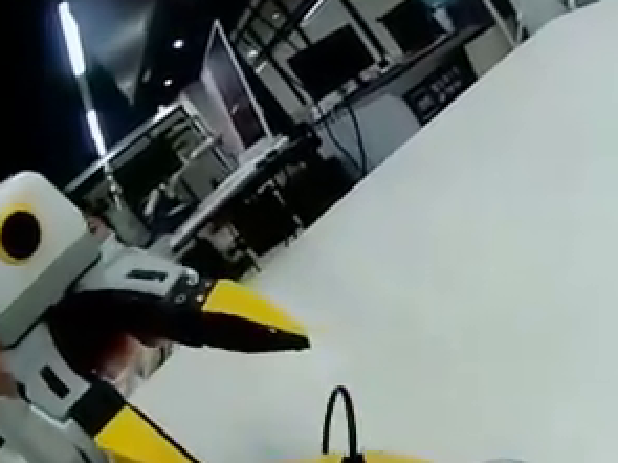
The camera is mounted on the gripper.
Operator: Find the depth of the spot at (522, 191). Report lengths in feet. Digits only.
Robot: 1.0
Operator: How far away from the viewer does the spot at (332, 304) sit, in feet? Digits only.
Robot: 1.2
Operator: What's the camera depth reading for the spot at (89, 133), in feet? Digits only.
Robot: 15.3
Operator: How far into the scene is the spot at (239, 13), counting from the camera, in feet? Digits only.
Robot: 15.2
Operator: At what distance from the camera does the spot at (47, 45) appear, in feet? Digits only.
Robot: 9.8
